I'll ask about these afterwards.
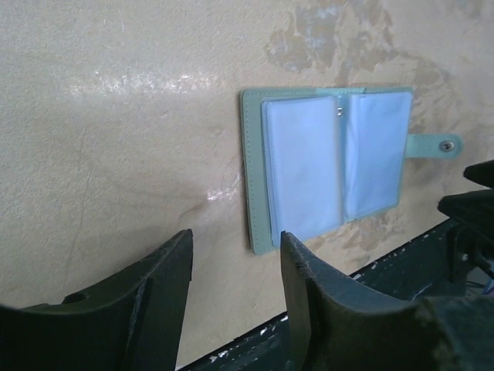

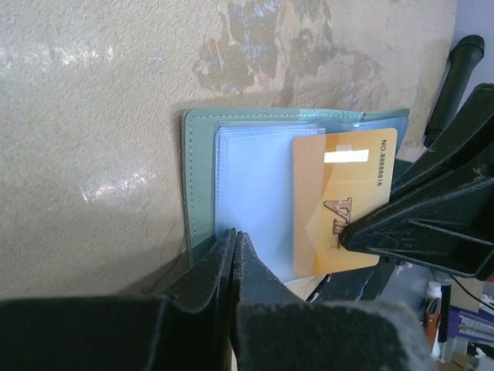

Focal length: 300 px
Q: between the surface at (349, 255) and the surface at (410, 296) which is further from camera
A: The surface at (410, 296)
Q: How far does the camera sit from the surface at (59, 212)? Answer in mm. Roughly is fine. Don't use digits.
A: Ninety-five millimetres
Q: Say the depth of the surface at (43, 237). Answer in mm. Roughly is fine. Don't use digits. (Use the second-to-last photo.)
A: One hundred thirty-five millimetres
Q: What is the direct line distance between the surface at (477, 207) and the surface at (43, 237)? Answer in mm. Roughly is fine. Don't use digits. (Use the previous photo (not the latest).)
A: Two hundred eighty-seven millimetres
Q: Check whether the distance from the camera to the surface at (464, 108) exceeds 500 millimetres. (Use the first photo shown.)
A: No
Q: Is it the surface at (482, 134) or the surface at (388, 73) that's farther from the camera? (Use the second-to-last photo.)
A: The surface at (482, 134)
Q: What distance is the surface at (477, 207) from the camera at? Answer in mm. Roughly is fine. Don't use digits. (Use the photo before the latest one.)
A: Two hundred thirty-one millimetres
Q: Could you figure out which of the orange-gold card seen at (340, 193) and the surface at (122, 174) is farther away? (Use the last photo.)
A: The orange-gold card seen at (340, 193)
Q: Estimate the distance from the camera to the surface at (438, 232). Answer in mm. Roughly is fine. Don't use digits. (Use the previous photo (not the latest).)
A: Three hundred thirty-seven millimetres
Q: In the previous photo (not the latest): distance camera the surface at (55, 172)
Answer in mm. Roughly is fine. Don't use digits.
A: One hundred thirty-three millimetres
